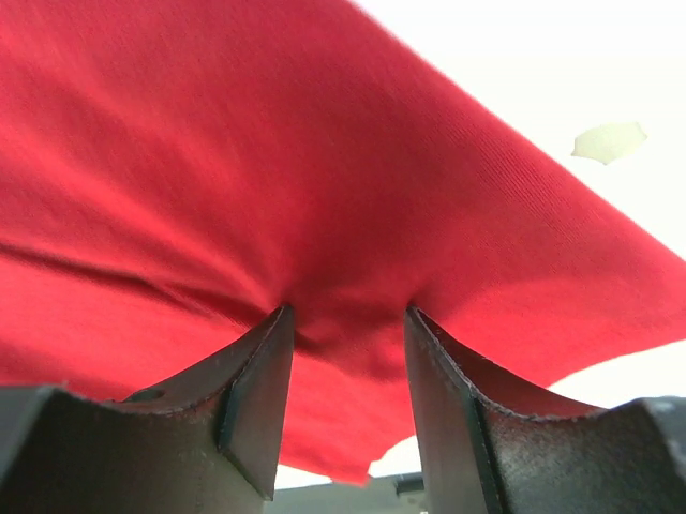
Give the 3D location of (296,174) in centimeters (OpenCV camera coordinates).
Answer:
(-1.5, -2.5, 11.8)

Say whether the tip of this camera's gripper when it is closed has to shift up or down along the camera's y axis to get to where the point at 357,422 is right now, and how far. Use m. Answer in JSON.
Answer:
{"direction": "down", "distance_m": 0.066}

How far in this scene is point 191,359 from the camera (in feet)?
0.600

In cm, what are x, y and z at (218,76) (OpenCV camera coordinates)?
(-3.2, -4.5, 10.0)

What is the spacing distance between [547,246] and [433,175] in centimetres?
4.6

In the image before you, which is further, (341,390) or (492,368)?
(341,390)

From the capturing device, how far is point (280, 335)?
121mm

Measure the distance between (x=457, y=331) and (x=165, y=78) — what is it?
0.127m

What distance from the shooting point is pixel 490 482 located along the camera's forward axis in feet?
0.205

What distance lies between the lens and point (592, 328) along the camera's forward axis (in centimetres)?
16.0

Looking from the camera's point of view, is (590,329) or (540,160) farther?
(590,329)

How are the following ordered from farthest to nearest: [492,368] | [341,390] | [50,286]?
[341,390] → [50,286] → [492,368]

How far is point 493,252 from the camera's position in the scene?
134mm

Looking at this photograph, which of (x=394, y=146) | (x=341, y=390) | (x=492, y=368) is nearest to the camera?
(x=492, y=368)

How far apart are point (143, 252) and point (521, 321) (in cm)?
13.6

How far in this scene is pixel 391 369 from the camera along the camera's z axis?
18.0 centimetres

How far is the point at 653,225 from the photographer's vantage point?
5.30 inches

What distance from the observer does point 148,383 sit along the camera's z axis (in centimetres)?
19.9

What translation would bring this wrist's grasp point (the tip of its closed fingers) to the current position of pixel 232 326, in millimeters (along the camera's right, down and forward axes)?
(-45, 6, 13)

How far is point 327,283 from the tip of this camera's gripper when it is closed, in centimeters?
1.3

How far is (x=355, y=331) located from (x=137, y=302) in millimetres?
81

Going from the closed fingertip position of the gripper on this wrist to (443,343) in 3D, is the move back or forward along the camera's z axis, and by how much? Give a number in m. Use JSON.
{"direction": "back", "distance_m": 0.044}

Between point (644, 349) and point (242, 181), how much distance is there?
0.169 meters

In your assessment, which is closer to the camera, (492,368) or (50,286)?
(492,368)

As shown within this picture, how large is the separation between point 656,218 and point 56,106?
0.176 meters

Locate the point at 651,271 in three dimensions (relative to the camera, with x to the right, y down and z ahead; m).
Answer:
(0.100, 0.003, 0.139)

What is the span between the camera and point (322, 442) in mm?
239
